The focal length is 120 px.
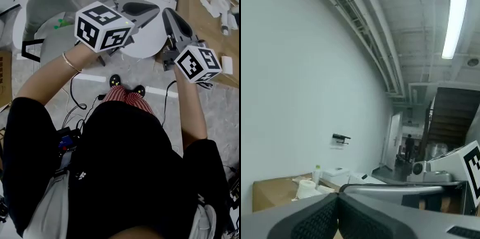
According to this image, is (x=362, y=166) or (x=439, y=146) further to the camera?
(x=439, y=146)

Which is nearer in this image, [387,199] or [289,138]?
[387,199]

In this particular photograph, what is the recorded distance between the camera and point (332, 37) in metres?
1.272

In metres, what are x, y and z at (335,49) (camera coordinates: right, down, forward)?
(-0.258, -0.817, 1.344)

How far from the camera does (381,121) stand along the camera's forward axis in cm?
330.7

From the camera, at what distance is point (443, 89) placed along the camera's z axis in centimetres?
333.1

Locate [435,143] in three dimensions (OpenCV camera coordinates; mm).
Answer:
(2289, 673, 3589)

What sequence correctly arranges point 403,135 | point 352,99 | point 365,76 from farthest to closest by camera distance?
point 403,135 → point 365,76 → point 352,99

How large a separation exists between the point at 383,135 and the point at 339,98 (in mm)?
2453

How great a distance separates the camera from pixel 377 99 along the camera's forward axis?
2.847 m

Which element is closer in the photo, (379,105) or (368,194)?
(368,194)

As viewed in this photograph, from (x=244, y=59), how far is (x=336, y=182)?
48.52 inches

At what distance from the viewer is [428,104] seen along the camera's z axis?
13.553 feet

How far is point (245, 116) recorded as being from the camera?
0.546 meters

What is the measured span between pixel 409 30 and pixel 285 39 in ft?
6.290

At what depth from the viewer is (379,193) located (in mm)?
112

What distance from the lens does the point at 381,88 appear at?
3108 mm

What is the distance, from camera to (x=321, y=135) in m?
1.216

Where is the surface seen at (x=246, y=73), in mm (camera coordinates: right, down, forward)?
(-657, -299, 534)

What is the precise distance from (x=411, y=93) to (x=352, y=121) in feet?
7.643

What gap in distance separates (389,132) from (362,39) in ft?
10.216

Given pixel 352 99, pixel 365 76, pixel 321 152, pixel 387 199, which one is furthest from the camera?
pixel 365 76

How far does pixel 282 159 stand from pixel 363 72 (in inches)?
71.52
